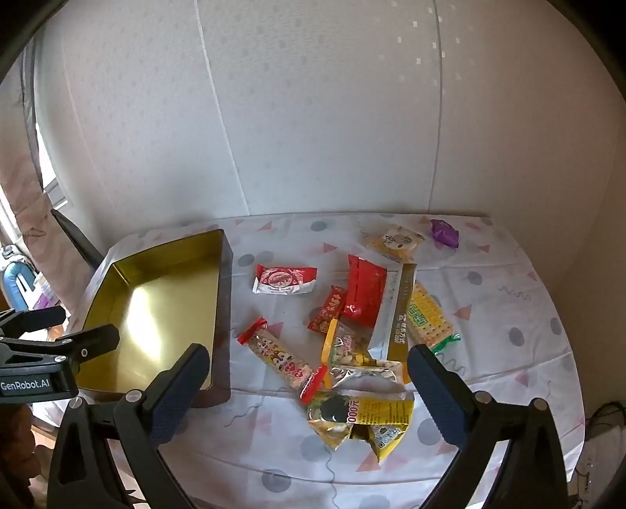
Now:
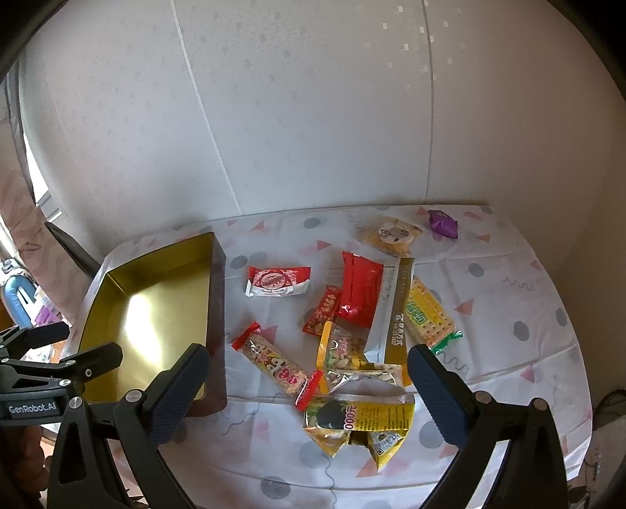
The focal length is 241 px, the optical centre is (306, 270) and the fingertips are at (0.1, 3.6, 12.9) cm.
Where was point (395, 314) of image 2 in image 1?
[397, 315]
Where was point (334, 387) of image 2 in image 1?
[337, 383]
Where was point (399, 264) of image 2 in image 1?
[402, 269]
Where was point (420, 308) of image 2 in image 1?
[420, 311]
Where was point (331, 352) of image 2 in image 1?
[336, 349]
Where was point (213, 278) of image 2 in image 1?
[221, 273]
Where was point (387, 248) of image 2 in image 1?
[390, 254]
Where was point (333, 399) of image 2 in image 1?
[336, 394]
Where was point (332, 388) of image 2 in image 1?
[335, 384]
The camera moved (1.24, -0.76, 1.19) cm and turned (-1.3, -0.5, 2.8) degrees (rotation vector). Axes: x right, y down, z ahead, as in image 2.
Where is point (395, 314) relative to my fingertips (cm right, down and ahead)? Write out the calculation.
In image 1: (397, 315)
Lens distortion: small
With the camera's turn undone = (397, 315) rotated by (1.3, 0.5, -2.8) degrees = (401, 305)
Disparity in y = 305 - 314 = -9 px, too small to triangulate
Depth by eye ~ 23.2 cm
Right of the camera ~ 9.1 cm
Down from the camera ~ 4.5 cm
From the fingertips = (right, down, depth) - fingertips = (9.1, 4.5, 23.2) - (0.1, 3.6, 12.9) = (9.0, 0.9, 10.3) cm
Would closing now pinch that exact spot? no
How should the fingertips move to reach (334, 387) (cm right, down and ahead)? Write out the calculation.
In image 1: (337, 383)
Lens distortion: too large to triangulate
Depth by eye ~ 21.5 cm
Right of the camera ~ 2.8 cm
Down from the camera ~ 11.5 cm
From the fingertips = (right, down, depth) - fingertips = (2.8, 11.5, 21.5) - (0.1, 3.6, 12.9) = (2.7, 7.9, 8.6) cm
Would closing now pinch that exact spot? no
